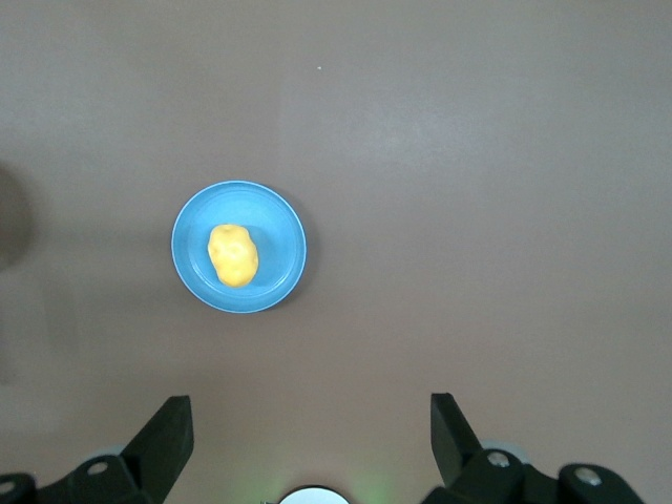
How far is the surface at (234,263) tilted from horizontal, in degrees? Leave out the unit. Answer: 9
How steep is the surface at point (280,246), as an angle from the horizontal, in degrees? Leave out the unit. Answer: 7
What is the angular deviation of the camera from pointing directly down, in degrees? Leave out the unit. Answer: 10
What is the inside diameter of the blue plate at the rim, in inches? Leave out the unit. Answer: 7
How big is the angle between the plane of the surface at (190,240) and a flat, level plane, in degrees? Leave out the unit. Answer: 18
